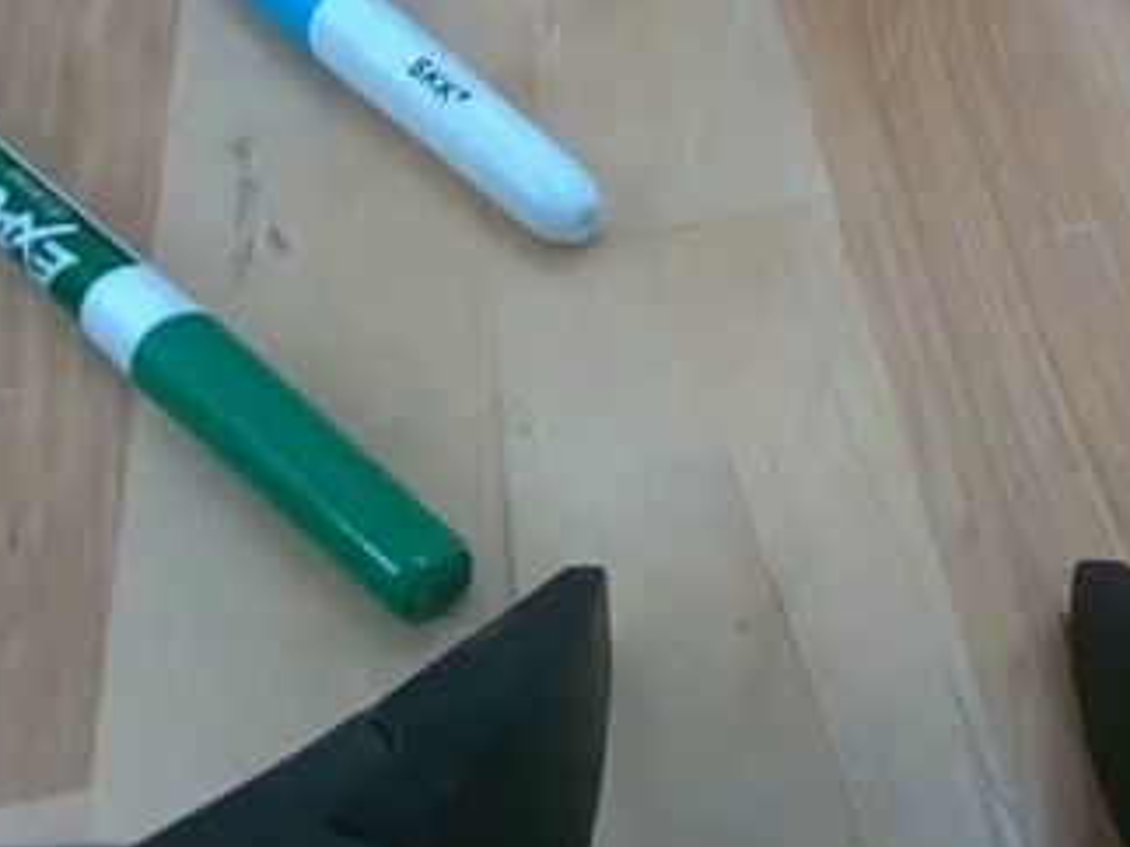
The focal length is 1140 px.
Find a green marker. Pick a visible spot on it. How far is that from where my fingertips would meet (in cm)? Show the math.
Where the fingertips would meet: pixel (843, 605), depth ≈ 10.9 cm
Green marker: pixel (134, 316), depth ≈ 12.7 cm
Ahead = object depth − fingertip depth = 12.7 − 10.9 = 1.8 cm
Right of the fingertips ≈ -7.8 cm
Down from the fingertips ≈ -2.9 cm
Total distance = √(ahead² + right² + down²) = √(1.8² + (-7.8)² + (-2.9)²) = 8.5 cm
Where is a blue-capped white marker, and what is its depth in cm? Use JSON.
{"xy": [397, 54], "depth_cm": 14.5}
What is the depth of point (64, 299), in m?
0.133
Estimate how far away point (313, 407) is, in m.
0.122
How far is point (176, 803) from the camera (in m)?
0.110
